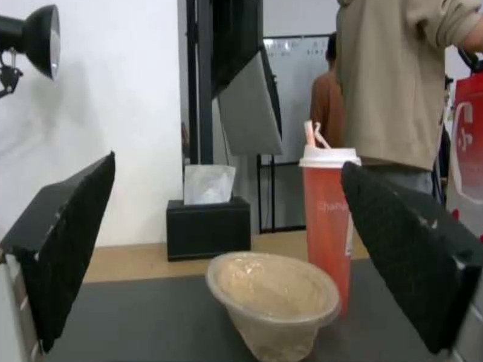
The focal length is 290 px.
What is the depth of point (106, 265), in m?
0.673
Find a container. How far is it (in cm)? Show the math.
Location: (275, 297)
Opposite edges: (249, 252), (312, 348)
Size in the image = sqrt((312 - 249)^2 + (348 - 252)^2) = 115 px
Real size ≈ 16.2 cm
Distance = focal length * real size / size in the image = 290 * 16.2 / 115 = 40.9 cm
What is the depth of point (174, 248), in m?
0.671
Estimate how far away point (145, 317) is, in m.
0.460
